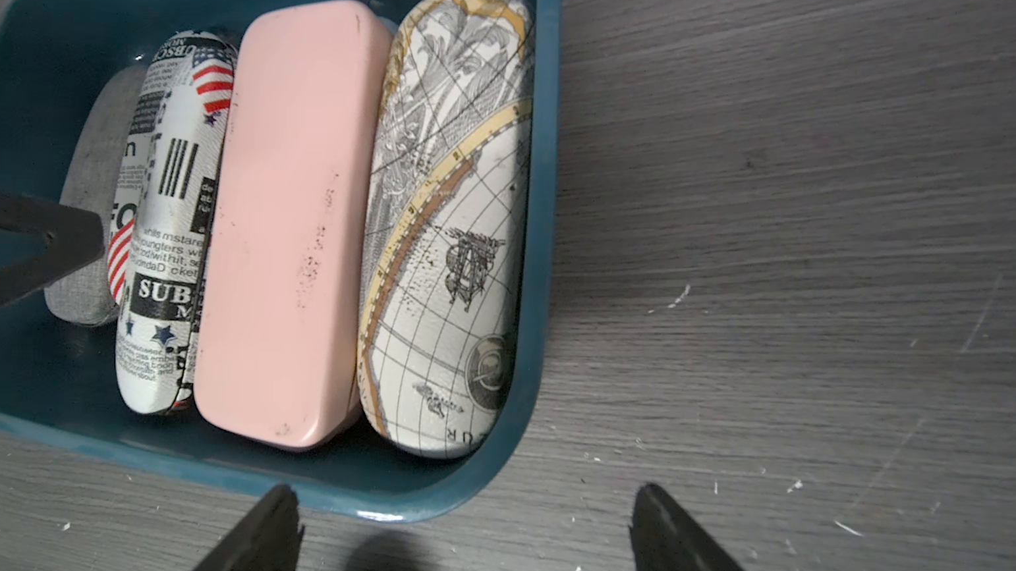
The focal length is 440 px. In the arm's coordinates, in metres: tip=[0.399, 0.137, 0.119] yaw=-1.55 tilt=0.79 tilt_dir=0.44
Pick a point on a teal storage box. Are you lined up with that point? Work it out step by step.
Teal storage box: pixel (480, 470)
Going straight down, the gripper lands at: (567, 438)
Error right in the image: about -0.011 m
Error up in the image: about 0.000 m
Image right, in the arm's axes = (cos(yaw), sin(yaw)) = (cos(-1.55), sin(-1.55)) = (0.021, -1.000)
Image up, in the arm's axes = (-sin(yaw), cos(yaw)) = (1.000, 0.021)
Move = error right * image right + error up * image up = -0.011 * (0.021, -1.000) + 0.000 * (1.000, 0.021) = (0.000, 0.011) m
Target = tip + move = (0.399, 0.137) + (0.000, 0.011) = (0.399, 0.148) m
Distance to move = sqrt(0.000^2 + 0.011^2) = 0.011 m
Lined up (within 0.02 m)? 0.011 < 0.02, so yes
